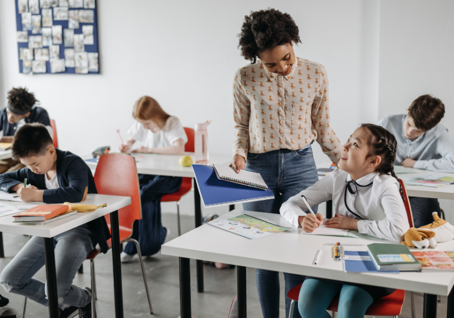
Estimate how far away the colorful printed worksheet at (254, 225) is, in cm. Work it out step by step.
Edges: (208, 222), (290, 228)
Actual size across the view ≈ 29.6 cm
Size in pixels = √((290 − 208)² + (228 − 222)²) = 82 px
Focal length ≈ 420 px
Distance = focal length × actual size / size in pixels = 420 × 29.6 / 82 = 151.6 cm
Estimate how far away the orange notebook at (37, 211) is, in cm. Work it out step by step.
Edges: (13, 215), (66, 210)
Actual size across the view ≈ 21.2 cm
Size in pixels = √((66 − 13)² + (215 − 210)²) = 53 px
Distance = focal length × actual size / size in pixels = 420 × 21.2 / 53 = 168.0 cm
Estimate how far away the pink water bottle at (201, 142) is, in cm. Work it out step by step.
Edges: (206, 120), (203, 164)
Actual size across the view ≈ 28.7 cm
Size in pixels = √((206 − 203)² + (164 − 120)²) = 44 px
Distance = focal length × actual size / size in pixels = 420 × 28.7 / 44 = 274.0 cm
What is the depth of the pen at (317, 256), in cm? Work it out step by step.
Edges: (320, 249), (314, 264)
Actual size across the view ≈ 4.8 cm
Size in pixels = √((320 − 314)² + (264 − 249)²) = 16 px
Distance = focal length × actual size / size in pixels = 420 × 4.8 / 16 = 126.0 cm
